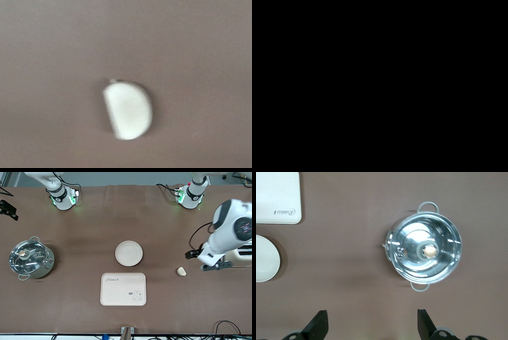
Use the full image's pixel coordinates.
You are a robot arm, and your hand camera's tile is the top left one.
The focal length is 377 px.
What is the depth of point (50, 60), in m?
0.429
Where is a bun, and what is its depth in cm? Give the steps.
Pixel: (128, 110)
Edges: (123, 80), (136, 138)
Size in the image = √((136 - 123)² + (138 - 80)²) = 59 px
Actual size ≈ 6.4 cm
Depth = focal length × actual size / size in the image = 377 × 6.4 / 59 = 40.9 cm
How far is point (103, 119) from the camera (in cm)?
44.5
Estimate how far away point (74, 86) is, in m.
0.436
